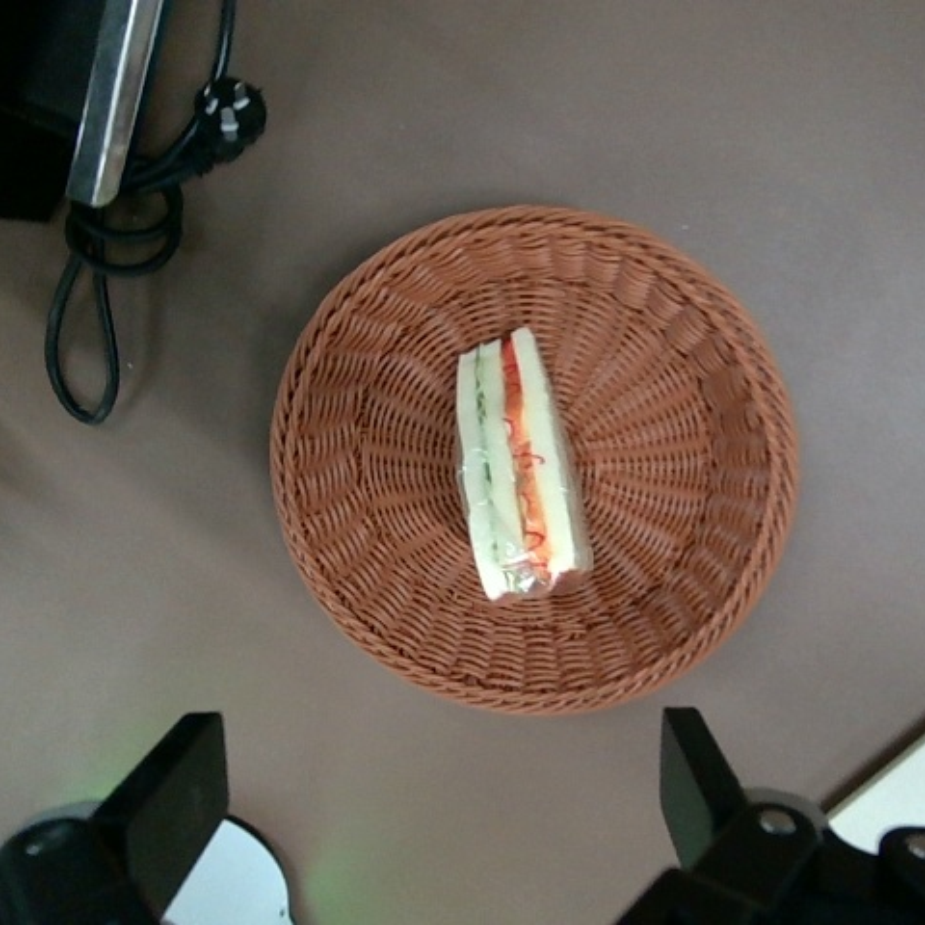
The wider of the round reddish-brown basket @ (661, 367) and the triangular white-bread sandwich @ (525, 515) in real life is the round reddish-brown basket.
Toward the round reddish-brown basket @ (661, 367), the triangular white-bread sandwich @ (525, 515) needs a camera-frame move of 78 millimetres to the right, 82 millimetres up and 71 millimetres forward.
